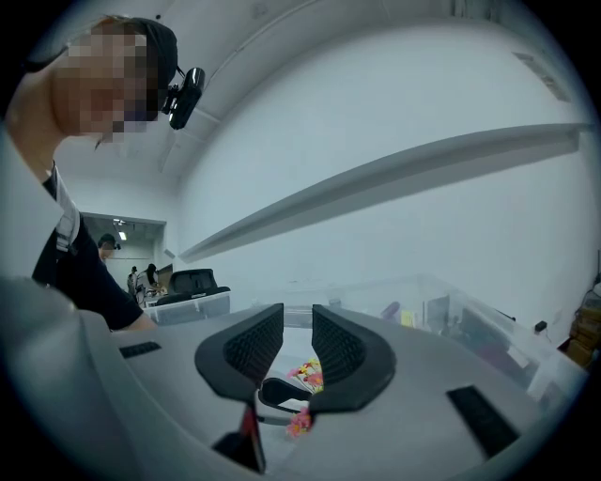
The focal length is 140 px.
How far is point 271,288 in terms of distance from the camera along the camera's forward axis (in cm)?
100.1

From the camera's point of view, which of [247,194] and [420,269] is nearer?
[420,269]

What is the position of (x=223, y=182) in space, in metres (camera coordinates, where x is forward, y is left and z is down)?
(1.218, 0.698, -0.496)

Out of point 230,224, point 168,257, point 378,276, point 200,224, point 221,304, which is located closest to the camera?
point 221,304

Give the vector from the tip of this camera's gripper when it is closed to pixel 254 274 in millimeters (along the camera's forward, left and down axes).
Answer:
(999, 339, 271)

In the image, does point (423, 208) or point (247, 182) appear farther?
point (247, 182)

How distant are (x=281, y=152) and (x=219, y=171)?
85.5 centimetres

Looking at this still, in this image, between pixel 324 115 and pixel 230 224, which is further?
pixel 230 224

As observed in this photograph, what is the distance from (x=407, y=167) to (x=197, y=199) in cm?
210.4

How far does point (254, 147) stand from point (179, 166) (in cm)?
219.8

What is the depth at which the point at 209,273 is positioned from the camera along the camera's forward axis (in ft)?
2.899

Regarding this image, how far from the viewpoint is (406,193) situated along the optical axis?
0.591 meters

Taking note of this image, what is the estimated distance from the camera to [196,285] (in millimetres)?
767

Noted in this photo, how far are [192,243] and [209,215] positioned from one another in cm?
64.3

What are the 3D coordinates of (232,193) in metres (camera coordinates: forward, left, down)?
(1.115, 0.550, -0.346)

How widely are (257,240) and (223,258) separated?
57.2 cm

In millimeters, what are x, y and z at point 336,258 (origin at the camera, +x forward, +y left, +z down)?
(763, -216, 132)

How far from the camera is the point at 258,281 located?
107.9 centimetres

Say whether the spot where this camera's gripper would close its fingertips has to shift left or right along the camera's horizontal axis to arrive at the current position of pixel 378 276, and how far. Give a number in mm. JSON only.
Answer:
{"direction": "right", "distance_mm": 411}

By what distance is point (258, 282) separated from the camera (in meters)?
1.079

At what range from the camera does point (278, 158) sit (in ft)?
2.807

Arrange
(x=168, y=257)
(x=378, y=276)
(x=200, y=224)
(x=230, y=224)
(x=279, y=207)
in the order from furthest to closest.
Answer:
(x=168, y=257) > (x=200, y=224) > (x=230, y=224) > (x=279, y=207) > (x=378, y=276)

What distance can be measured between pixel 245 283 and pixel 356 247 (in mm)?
960

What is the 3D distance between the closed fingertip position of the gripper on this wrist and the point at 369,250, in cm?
67.7

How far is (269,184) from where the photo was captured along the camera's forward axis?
877 millimetres

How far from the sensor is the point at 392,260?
23.96 inches

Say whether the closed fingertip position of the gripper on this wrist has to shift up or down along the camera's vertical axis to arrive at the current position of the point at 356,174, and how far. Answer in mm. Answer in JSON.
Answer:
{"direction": "up", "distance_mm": 356}
